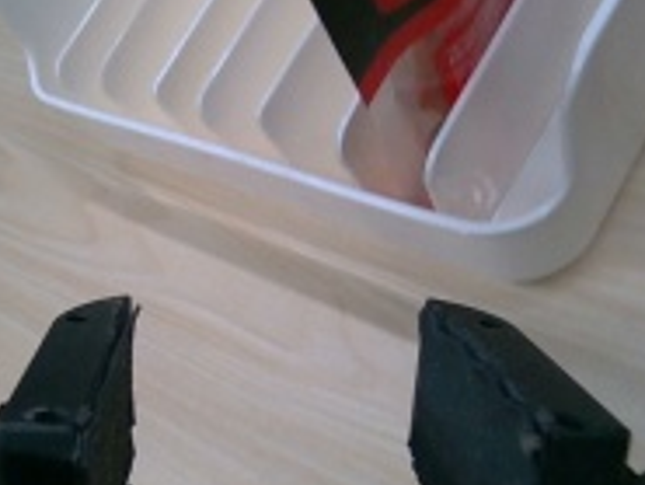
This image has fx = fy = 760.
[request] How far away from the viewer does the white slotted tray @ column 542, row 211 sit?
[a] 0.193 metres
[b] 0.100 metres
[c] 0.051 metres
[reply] a
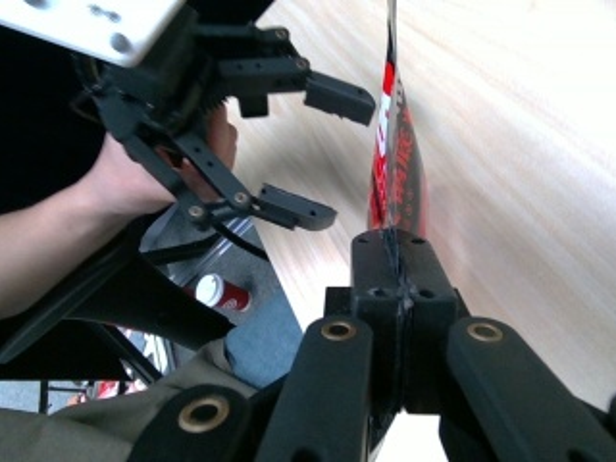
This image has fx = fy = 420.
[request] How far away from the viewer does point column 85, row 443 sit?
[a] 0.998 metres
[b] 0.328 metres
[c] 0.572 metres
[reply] b
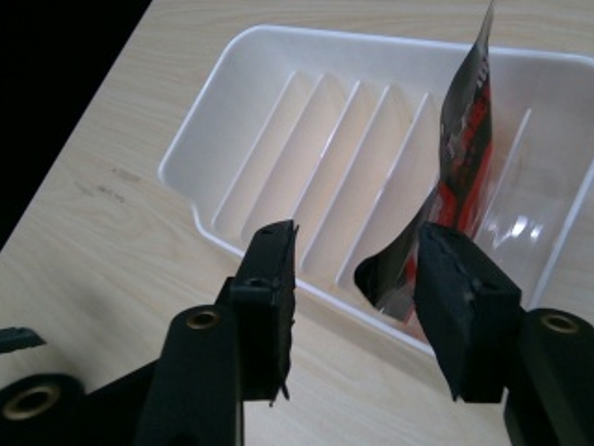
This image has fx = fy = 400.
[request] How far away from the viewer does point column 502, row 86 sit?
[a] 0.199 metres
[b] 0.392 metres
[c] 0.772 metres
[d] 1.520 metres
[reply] a
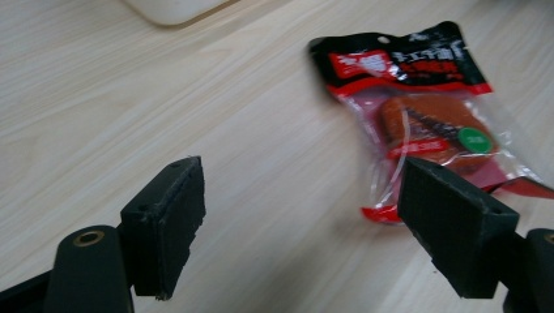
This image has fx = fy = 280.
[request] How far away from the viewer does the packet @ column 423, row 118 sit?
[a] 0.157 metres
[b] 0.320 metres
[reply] a
